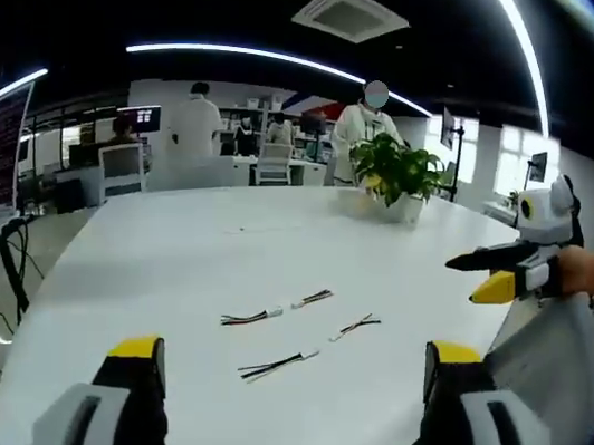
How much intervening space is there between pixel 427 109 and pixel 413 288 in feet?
20.792

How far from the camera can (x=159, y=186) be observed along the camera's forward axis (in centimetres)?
106.0

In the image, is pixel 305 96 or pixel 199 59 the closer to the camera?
pixel 199 59

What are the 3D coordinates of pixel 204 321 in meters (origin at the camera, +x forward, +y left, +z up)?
(0.285, 0.127, -0.135)

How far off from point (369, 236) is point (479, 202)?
5.468 metres

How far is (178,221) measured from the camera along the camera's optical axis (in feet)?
2.096

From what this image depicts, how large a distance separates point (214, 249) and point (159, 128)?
3.354 metres

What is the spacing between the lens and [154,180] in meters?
1.049

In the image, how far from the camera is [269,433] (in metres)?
0.149

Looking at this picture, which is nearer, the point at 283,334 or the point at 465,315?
the point at 283,334

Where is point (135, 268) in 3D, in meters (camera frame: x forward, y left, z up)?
(0.377, 0.316, -0.086)

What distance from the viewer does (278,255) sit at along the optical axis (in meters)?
0.498

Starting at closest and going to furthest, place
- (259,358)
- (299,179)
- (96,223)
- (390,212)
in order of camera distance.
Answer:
(259,358)
(96,223)
(390,212)
(299,179)

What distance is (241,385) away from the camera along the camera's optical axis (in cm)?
19.9

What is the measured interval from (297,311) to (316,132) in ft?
15.862

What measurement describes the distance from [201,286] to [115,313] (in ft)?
0.516

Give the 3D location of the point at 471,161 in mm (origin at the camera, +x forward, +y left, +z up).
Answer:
(4417, -4207, 1541)

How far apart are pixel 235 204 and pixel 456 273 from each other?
76.2 centimetres

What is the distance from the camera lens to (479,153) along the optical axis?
13.756ft

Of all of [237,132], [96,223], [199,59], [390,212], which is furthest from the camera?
[237,132]

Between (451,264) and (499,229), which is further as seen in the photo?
(499,229)

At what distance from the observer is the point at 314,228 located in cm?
68.9

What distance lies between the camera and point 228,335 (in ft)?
0.884
